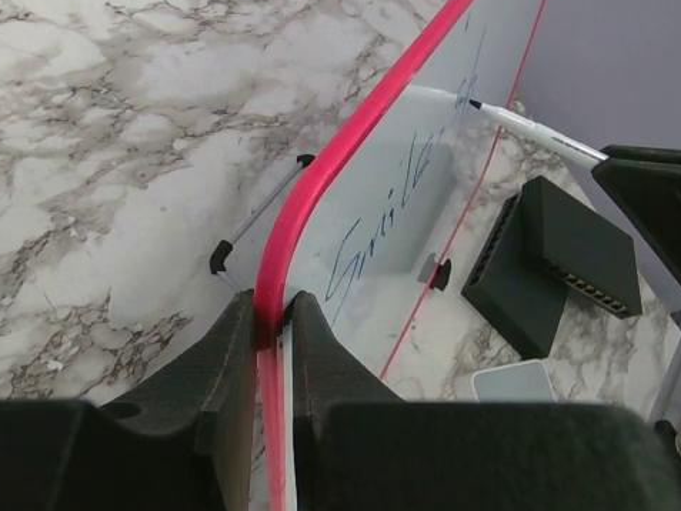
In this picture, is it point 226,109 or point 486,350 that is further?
point 486,350

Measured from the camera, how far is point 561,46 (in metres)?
0.70

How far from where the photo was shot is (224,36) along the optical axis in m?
0.47

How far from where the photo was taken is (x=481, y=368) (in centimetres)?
51.6

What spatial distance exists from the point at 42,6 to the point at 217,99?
14.3 cm

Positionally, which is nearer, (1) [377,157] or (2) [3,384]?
(1) [377,157]

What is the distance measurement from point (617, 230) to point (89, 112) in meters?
0.56

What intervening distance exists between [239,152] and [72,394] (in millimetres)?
219

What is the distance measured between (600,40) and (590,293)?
1.011 feet

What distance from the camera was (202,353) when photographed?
0.324 feet

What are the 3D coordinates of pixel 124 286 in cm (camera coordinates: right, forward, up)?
(-13.9, 35.3, -2.0)

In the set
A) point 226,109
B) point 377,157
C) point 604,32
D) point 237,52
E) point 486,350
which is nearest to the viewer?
point 377,157

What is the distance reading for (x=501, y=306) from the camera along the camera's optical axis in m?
0.53

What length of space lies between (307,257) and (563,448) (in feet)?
0.36

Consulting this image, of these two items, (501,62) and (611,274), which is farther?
(611,274)

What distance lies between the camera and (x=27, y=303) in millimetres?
316

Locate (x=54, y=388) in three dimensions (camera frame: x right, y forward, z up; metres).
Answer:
(-0.164, 0.311, -0.077)

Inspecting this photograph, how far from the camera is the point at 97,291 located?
13.46 inches

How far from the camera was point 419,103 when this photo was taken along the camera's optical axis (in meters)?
0.18

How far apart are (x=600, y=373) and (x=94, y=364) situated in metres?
0.52

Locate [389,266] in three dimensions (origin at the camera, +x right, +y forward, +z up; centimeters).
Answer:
(2.2, 25.7, -0.5)

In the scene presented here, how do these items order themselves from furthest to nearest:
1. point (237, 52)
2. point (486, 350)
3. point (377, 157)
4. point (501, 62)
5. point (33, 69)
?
point (486, 350)
point (237, 52)
point (33, 69)
point (501, 62)
point (377, 157)

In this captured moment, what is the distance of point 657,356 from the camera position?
697 millimetres
